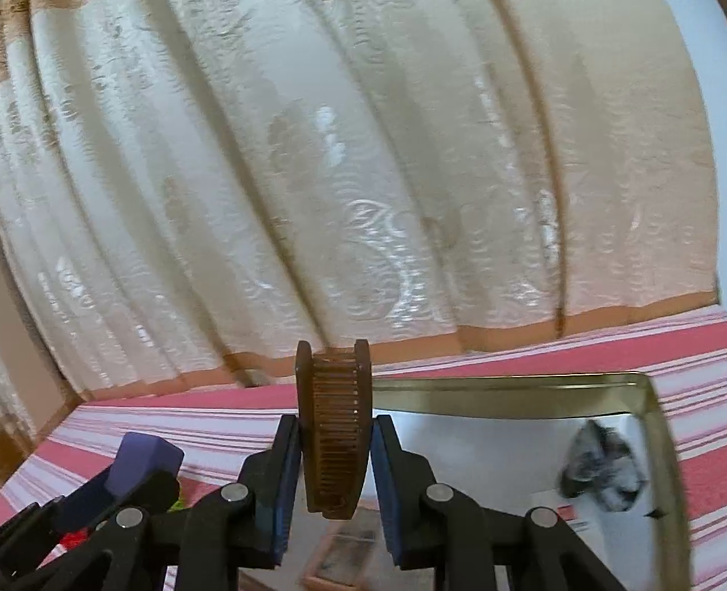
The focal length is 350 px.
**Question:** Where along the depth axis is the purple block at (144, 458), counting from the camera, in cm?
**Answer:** 13.0 centimetres

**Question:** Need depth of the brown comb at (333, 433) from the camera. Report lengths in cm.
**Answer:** 10.6 centimetres

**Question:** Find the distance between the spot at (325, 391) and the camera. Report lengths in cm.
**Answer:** 10.3 centimetres

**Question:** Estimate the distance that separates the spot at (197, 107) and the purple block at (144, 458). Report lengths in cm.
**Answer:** 33.7 centimetres

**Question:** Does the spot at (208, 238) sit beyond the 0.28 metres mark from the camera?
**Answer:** yes

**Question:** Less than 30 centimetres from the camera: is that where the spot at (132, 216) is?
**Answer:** no

